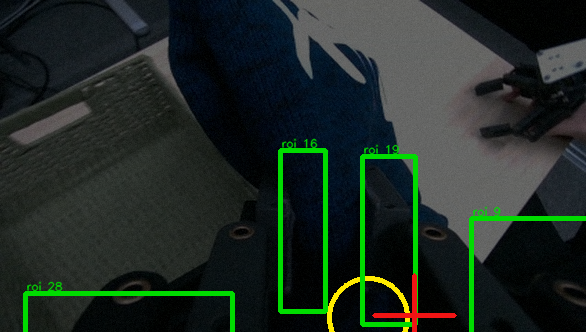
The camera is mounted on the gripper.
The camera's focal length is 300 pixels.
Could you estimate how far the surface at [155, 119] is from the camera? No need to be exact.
0.44 meters, roughly.
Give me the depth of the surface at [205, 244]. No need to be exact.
That's 0.38 meters.
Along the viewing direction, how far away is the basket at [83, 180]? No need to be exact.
0.40 meters from the camera.
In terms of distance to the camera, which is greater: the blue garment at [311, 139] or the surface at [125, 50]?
Looks like the surface at [125, 50].
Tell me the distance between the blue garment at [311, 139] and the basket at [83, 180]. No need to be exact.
That's roughly 0.43 meters.
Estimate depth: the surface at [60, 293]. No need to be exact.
Around 0.34 meters.
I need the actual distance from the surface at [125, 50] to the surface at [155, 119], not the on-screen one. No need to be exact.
Estimated: 1.20 meters.
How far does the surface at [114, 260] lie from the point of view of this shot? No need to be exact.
Looks like 0.36 meters.
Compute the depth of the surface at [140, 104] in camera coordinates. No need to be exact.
About 0.40 meters.
